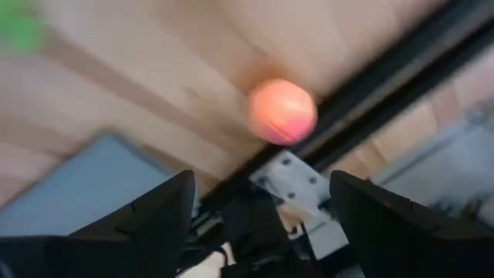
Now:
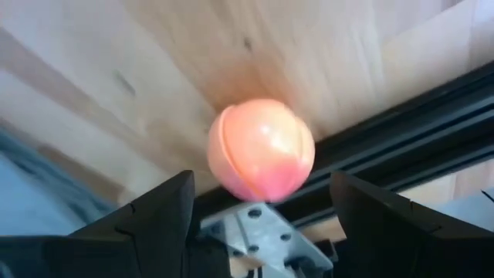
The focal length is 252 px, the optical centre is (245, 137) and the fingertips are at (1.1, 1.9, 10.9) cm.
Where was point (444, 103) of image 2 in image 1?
[392, 52]
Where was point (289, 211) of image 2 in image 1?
[310, 159]
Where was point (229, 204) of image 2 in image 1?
[267, 159]
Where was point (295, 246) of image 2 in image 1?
[322, 188]
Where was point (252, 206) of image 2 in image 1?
[284, 157]
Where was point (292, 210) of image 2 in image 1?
[312, 157]
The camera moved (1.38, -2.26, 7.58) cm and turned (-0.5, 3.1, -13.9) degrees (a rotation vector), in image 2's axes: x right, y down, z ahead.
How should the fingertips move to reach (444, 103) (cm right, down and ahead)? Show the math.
In image 1: (392, 52)
Lens distortion: small
Corrected for the turn = (392, 52) rotated by (0.5, -3.1, 13.9) degrees = (390, 87)
Shift in x = 390 - 444 = -54 px
Pixels from centre = 390 - 245 = 145 px
Depth = (focal length * move right - pixels from centre * move ahead) / shift = (252 * 1.38 - 145 * 7.58) / (-54) = (347.76 - 1099.1) / (-54) = -751.34 / (-54) = 13.9 cm
Right of the camera = (x - centre x) * depth / focal length = (444 - 245) * 13.9 / 252 = 11.0 cm
Down from the camera = (y - centre y) * depth / focal length = (103 - 137) * 13.9 / 252 = -1.9 cm
From the fingertips = (right, down, depth) - fingertips = (11.0, -1.9, 13.9) - (1.1, 1.9, 10.9) = (9.9, -3.8, 3.0) cm
Is that point where the fingertips would close? no
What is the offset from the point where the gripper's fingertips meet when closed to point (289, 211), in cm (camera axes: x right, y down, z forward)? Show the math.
In image 1: (310, 159)
Lens distortion: small
Corrected for the turn = (310, 159) rotated by (0.5, -3.1, 13.9) degrees = (289, 170)
Shift in y = 170 - 211 = -41 px
Pixels from centre = 170 - 137 = 33 px
Depth = (focal length * move down - pixels from centre * move ahead) / shift = (252 * (-2.26) - 33 * 7.58) / (-41) = (-569.52 - 250.14) / (-41) = -819.66 / (-41) = 20.0 cm
Right of the camera = (x - centre x) * depth / focal length = (289 - 245) * 20.0 / 252 = 3.5 cm
Down from the camera = (y - centre y) * depth / focal length = (211 - 137) * 20.0 / 252 = 5.9 cm
From the fingertips = (right, down, depth) - fingertips = (3.5, 5.9, 20.0) - (1.1, 1.9, 10.9) = (2.4, 4.0, 9.1) cm
Is that point where the fingertips would close? no
